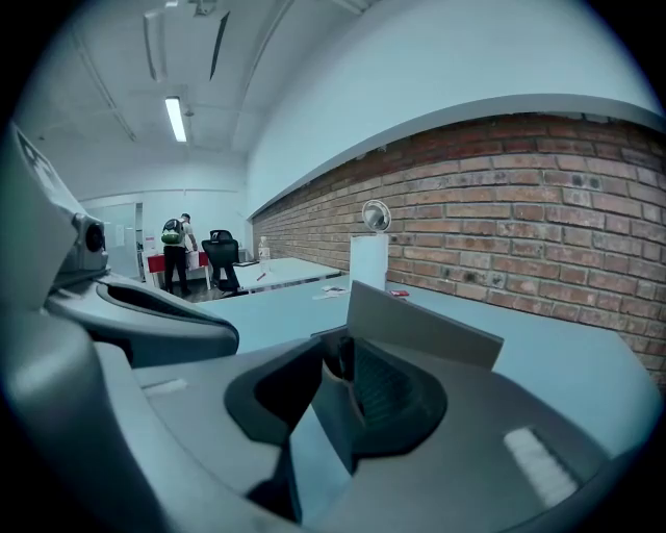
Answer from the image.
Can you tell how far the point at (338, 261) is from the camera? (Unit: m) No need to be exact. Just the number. 1.01
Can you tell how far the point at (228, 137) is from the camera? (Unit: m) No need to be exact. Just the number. 2.36
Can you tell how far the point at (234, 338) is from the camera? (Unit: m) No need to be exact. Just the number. 0.08
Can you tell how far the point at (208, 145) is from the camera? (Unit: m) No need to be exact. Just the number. 2.41
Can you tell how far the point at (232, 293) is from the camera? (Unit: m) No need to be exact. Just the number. 2.03
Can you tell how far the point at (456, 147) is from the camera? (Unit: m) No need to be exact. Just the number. 0.41
